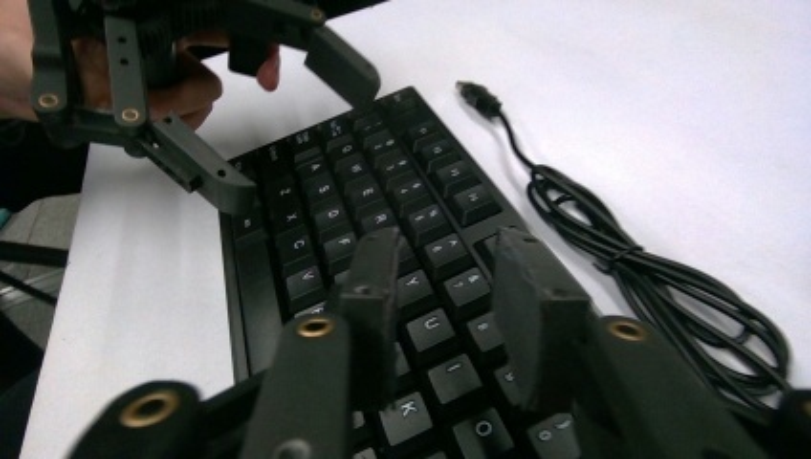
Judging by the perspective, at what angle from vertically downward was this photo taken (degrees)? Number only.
41
